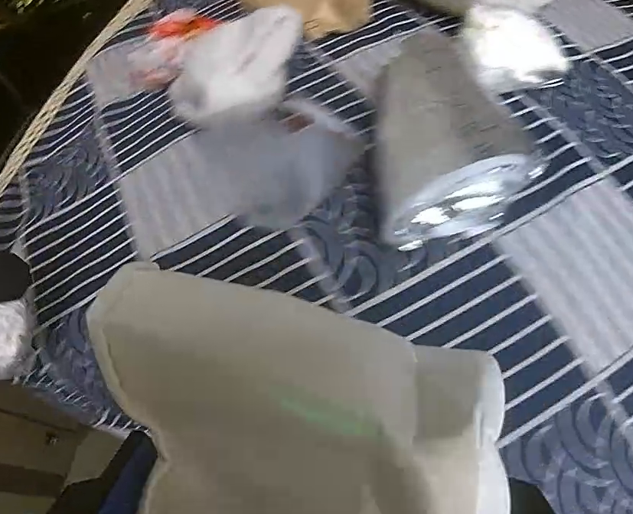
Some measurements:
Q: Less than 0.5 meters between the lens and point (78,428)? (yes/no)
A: no
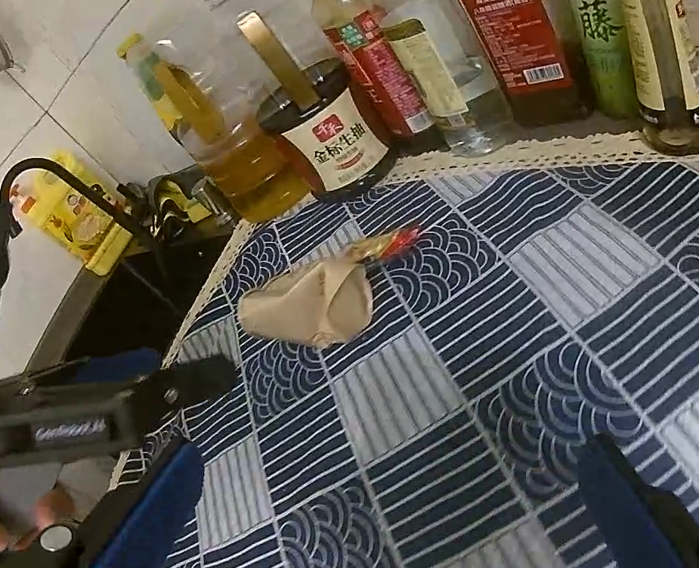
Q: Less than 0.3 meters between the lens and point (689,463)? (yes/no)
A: yes
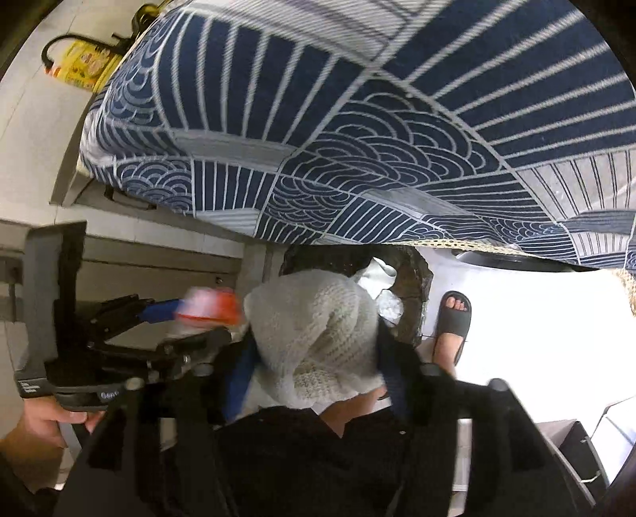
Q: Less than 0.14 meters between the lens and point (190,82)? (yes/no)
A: yes
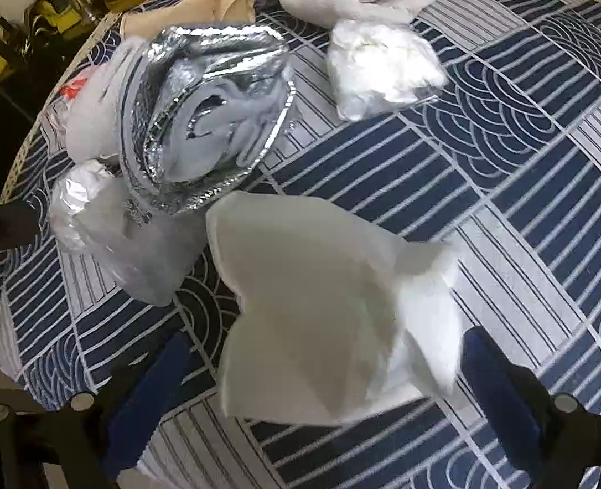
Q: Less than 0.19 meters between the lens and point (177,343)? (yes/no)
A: yes
